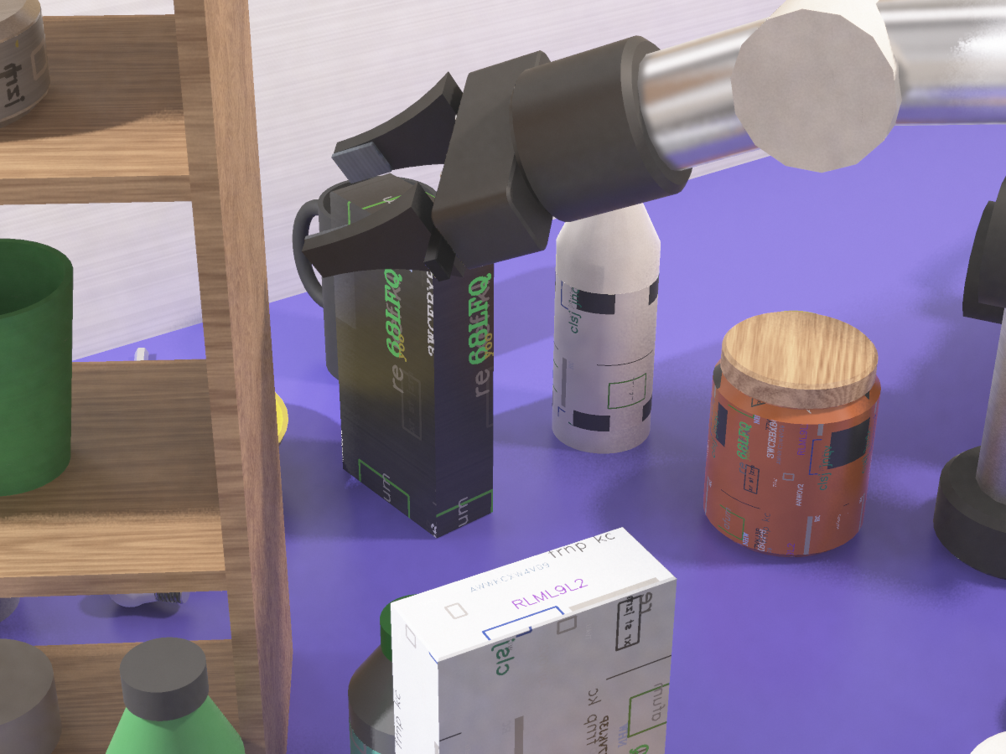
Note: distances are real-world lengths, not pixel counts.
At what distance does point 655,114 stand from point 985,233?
0.347 m

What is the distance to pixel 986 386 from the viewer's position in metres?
1.074

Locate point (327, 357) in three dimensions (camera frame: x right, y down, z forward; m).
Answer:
(-0.107, -0.012, 1.081)

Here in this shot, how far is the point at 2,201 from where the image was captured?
1.835 feet

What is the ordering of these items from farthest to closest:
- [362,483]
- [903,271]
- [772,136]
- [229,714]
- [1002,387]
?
1. [903,271]
2. [362,483]
3. [1002,387]
4. [229,714]
5. [772,136]

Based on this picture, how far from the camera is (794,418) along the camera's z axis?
0.875 metres

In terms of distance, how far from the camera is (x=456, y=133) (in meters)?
0.711

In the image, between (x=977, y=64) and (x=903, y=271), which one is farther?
(x=903, y=271)

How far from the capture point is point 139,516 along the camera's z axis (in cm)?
66.6

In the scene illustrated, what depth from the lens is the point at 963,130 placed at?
141.9cm

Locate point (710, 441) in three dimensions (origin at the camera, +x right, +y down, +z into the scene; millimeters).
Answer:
(108, 33, 924)

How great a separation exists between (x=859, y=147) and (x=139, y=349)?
23.06 inches

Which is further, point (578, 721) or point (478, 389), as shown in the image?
point (478, 389)

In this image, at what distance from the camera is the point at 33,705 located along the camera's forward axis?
75.9cm

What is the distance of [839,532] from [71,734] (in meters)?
0.396

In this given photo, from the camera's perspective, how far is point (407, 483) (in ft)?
3.079

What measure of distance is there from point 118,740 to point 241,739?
0.061m

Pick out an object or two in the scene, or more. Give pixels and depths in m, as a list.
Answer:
- bottle [605, 330]: 0.966 m
